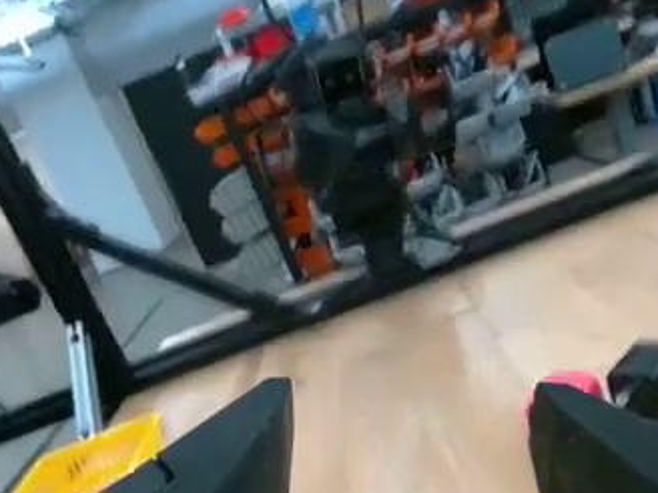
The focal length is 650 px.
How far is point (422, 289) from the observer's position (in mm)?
736

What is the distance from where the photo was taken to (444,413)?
46.8 centimetres

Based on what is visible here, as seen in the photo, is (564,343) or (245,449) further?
(564,343)

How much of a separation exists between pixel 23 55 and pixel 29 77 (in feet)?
0.511

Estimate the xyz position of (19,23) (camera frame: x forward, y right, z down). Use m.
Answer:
(4.831, -2.203, -1.583)

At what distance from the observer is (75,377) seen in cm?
72.2

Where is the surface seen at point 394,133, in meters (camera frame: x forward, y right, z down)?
(0.574, 0.057, -0.097)

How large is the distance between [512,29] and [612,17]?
36.1 centimetres

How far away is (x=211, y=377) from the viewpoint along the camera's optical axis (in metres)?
0.731

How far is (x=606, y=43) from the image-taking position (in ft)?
7.219

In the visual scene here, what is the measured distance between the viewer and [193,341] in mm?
812

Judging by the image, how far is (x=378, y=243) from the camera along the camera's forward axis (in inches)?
29.97

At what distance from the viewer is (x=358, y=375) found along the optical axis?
589mm

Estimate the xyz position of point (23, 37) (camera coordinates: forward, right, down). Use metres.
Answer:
(4.883, -2.201, -1.502)

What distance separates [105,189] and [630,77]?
4.003 meters

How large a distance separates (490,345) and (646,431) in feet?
1.566

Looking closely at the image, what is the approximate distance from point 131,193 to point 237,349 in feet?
15.089

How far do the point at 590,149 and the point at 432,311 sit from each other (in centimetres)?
247.3

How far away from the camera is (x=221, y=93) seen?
8.905 feet

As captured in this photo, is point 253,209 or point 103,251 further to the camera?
point 253,209

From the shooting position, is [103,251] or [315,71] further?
[103,251]

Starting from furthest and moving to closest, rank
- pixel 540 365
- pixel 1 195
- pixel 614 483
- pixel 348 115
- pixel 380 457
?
1. pixel 1 195
2. pixel 348 115
3. pixel 540 365
4. pixel 380 457
5. pixel 614 483

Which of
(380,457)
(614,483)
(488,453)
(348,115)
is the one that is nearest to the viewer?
(614,483)
